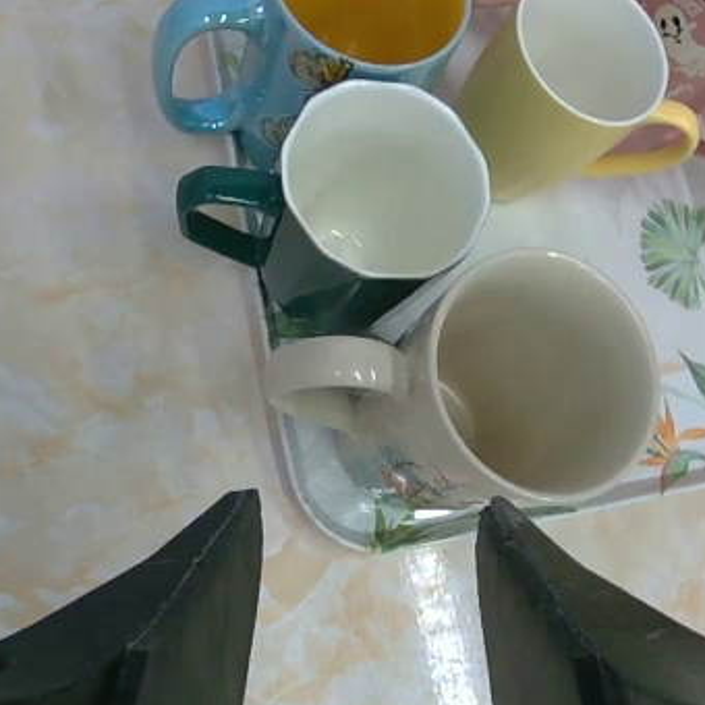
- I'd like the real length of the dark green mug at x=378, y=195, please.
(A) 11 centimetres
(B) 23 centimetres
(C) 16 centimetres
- A
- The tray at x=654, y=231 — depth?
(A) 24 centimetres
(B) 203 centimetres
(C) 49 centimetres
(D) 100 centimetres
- C
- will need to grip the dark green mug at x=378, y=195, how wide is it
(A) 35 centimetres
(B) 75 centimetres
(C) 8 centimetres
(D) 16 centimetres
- C
